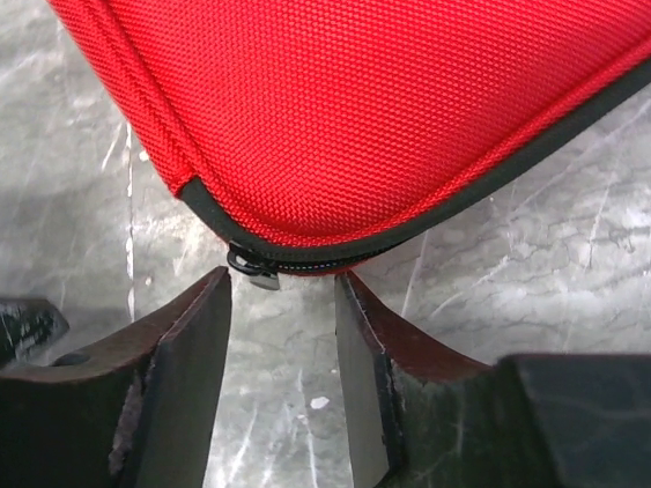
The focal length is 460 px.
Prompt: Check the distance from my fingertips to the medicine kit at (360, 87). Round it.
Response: The gap is 6 cm.

